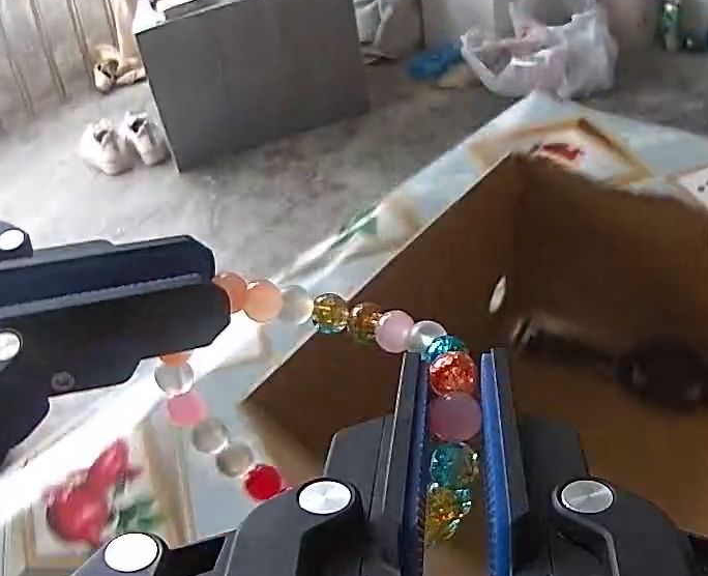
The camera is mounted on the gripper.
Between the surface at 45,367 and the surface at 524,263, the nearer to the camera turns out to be the surface at 45,367.
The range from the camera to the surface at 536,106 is 62.9 cm.
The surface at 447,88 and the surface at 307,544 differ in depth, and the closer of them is the surface at 307,544.
